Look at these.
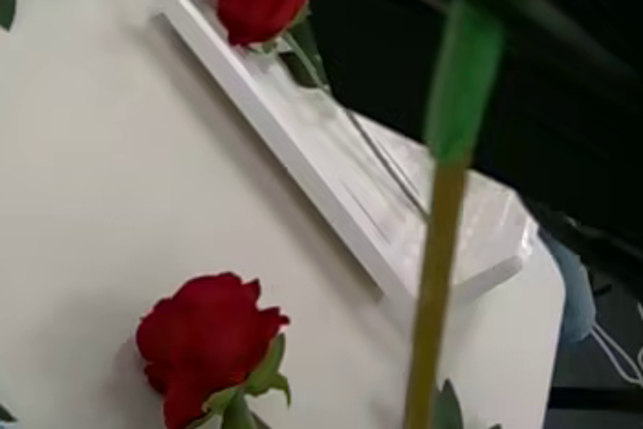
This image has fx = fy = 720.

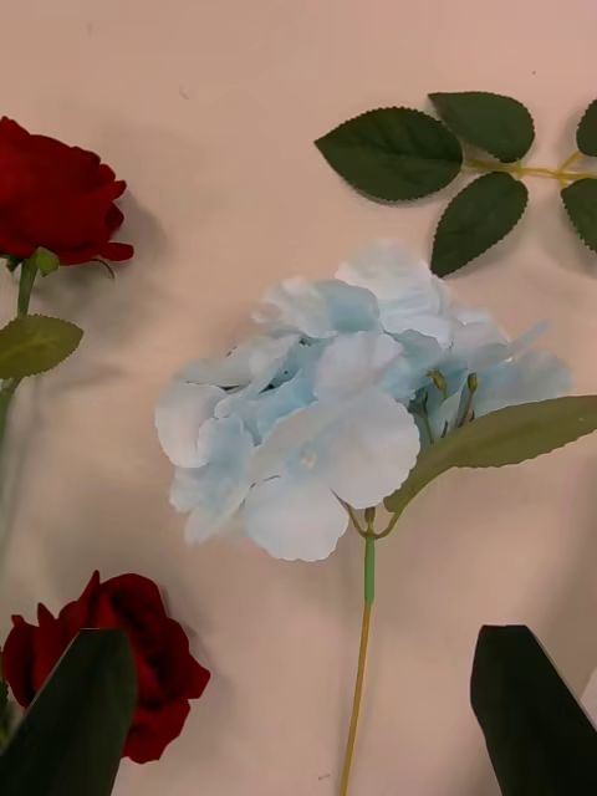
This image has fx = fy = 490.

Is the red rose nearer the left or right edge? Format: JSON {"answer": "left"}
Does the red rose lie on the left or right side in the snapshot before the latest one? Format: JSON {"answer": "left"}
